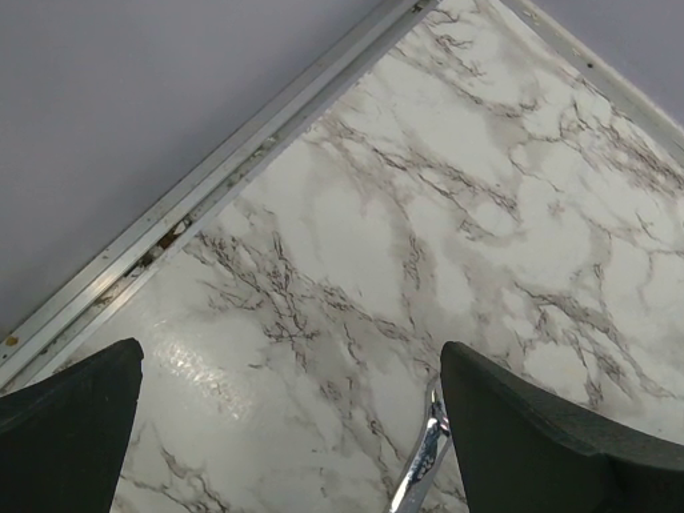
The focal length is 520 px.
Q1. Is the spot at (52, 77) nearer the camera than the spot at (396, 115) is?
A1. Yes

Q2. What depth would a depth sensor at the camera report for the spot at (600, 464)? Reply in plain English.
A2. In this image, the depth of the spot at (600, 464) is roughly 6.7cm.

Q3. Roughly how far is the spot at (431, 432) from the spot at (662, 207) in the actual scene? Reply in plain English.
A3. The actual distance between the spot at (431, 432) and the spot at (662, 207) is close to 30.5cm.

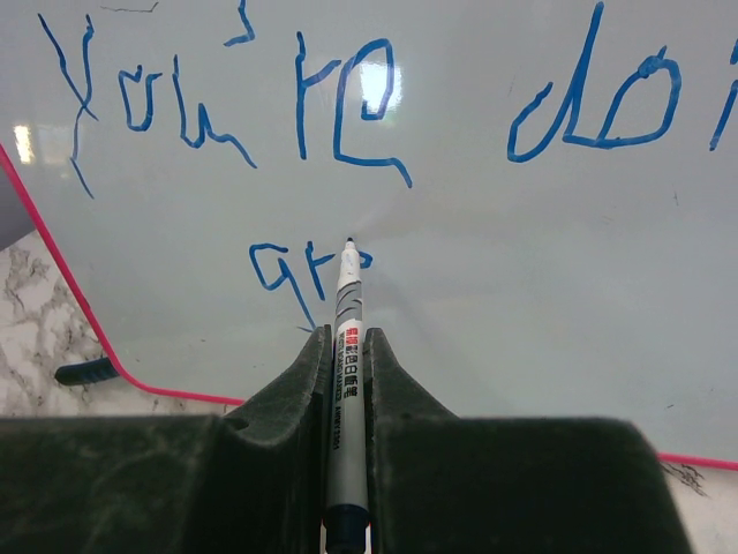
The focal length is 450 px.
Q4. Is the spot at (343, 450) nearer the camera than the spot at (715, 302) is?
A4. Yes

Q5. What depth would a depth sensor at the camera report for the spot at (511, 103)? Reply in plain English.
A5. In this image, the depth of the spot at (511, 103) is roughly 16.2cm.

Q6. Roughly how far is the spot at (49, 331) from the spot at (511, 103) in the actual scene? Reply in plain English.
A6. The actual distance between the spot at (49, 331) and the spot at (511, 103) is close to 41.1cm.

